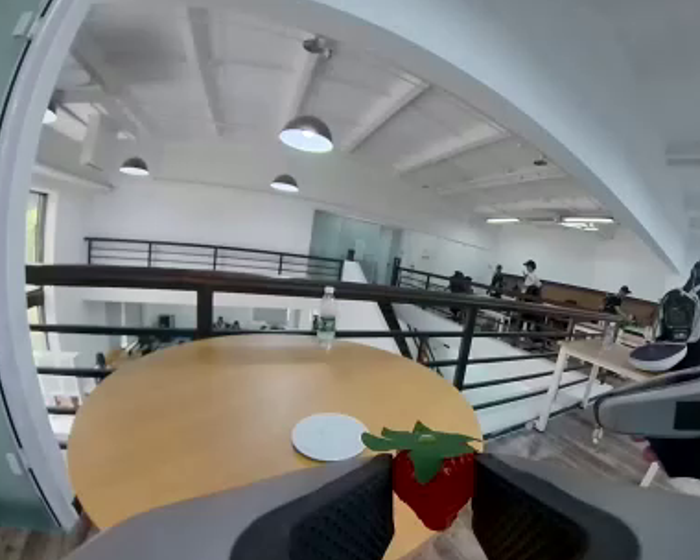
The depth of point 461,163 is 563 centimeters.
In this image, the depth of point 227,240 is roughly 646 centimeters.
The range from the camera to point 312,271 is 716 centimeters.
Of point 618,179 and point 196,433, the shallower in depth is point 196,433.
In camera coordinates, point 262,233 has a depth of 672 centimeters.
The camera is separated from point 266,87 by 434 centimeters.
